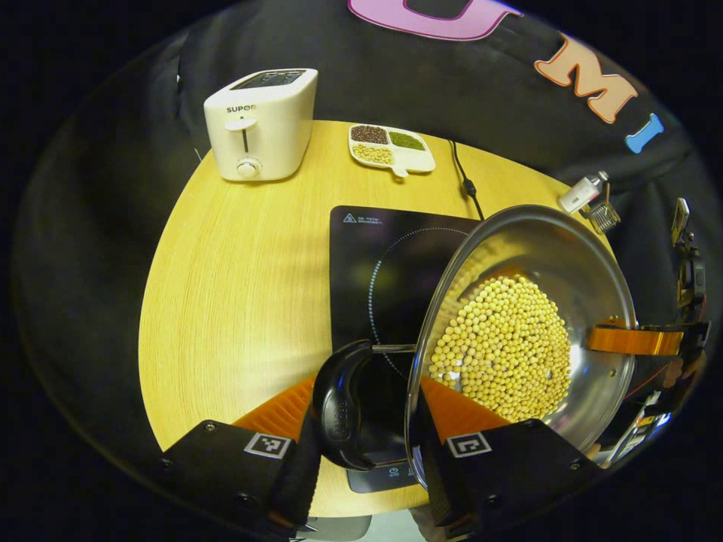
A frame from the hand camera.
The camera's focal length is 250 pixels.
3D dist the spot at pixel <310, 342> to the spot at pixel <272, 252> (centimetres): 11.3
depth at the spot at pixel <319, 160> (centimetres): 31.5
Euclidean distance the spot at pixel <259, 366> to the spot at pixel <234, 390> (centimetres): 4.0
